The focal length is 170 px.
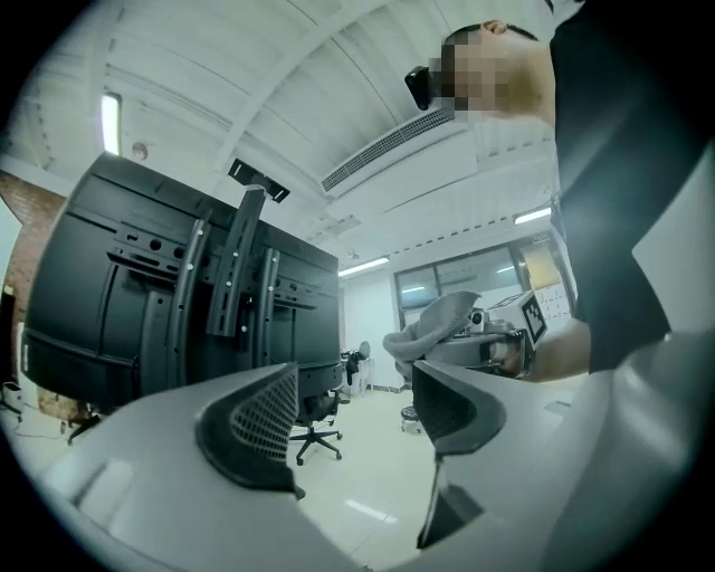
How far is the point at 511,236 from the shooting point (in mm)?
2611

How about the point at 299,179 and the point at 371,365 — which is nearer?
the point at 299,179

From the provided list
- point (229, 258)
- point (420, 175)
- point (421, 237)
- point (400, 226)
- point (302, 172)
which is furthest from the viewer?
point (421, 237)

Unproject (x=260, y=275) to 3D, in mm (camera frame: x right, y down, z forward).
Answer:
(-288, -22, 468)

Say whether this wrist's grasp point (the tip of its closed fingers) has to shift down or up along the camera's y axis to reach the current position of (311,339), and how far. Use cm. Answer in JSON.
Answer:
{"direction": "down", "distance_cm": 18.7}

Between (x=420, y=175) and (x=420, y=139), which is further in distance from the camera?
(x=420, y=175)

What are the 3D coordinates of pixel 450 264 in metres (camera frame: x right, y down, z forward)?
(2.078, -0.411, 3.455)

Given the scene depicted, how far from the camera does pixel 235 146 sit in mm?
1125

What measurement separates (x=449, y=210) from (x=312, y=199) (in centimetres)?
207.3

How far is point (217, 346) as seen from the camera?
0.386 m

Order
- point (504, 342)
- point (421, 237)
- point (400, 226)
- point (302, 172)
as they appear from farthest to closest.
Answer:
point (421, 237), point (400, 226), point (302, 172), point (504, 342)

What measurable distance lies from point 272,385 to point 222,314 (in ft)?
1.438

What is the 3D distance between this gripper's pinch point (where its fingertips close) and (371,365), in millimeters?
3839

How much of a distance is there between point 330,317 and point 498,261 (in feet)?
12.284

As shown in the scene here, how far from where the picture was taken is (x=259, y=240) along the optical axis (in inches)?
23.58

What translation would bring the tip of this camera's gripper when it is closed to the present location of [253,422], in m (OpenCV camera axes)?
(-0.048, 0.002, -0.061)

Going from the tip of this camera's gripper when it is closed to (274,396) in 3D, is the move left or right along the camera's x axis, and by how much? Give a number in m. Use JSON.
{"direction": "left", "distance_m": 0.046}

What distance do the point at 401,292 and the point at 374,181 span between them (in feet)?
9.415

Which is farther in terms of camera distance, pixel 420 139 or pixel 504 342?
pixel 420 139

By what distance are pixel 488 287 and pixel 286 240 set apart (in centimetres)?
371.3

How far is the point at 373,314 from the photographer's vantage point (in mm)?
3980

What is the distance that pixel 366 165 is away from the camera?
1320 millimetres

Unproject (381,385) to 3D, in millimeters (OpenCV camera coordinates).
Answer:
(539, 2259, 3340)

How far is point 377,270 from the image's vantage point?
4253 mm

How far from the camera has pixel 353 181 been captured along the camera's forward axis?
4.919ft

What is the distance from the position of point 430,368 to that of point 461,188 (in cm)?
264.2

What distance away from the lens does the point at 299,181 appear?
1.734m
